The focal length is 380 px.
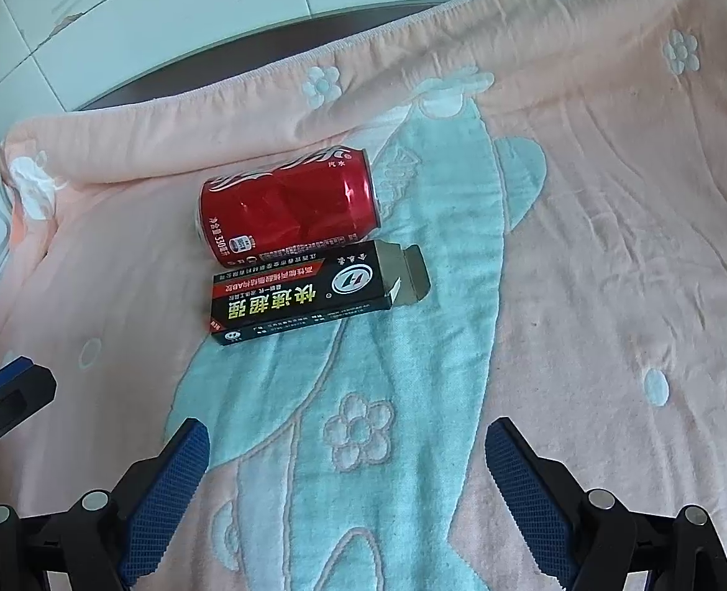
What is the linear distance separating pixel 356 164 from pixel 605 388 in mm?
190

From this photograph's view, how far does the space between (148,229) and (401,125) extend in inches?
10.21

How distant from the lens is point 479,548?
5.53 inches

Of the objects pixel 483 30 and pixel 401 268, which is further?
pixel 483 30

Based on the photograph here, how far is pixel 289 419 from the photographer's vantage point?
0.638ft

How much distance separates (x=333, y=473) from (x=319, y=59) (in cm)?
33.6

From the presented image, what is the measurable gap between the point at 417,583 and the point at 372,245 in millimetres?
185

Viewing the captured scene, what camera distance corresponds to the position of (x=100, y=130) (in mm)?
321

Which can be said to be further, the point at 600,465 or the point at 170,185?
the point at 170,185

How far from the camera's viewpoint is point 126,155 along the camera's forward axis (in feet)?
1.097

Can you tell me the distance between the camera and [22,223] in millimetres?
331

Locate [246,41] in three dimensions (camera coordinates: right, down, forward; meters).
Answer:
(-0.110, -0.251, 0.302)

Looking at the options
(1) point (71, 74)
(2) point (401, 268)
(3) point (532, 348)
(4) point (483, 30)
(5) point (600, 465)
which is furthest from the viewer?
(1) point (71, 74)

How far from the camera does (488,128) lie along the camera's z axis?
0.323 meters

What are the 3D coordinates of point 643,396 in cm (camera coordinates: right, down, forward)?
(15.5, 5.2, 16.4)

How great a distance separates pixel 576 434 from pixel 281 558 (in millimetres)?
159

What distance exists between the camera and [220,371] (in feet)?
0.712

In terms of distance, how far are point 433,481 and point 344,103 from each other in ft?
1.013

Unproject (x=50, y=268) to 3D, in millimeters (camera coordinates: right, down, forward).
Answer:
(-344, -36, 318)

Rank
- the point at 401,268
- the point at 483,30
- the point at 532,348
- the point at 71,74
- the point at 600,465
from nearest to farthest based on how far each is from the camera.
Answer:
1. the point at 600,465
2. the point at 532,348
3. the point at 401,268
4. the point at 483,30
5. the point at 71,74

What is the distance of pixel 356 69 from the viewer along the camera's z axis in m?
0.309

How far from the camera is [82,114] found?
310 mm

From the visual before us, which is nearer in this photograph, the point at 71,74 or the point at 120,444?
the point at 120,444
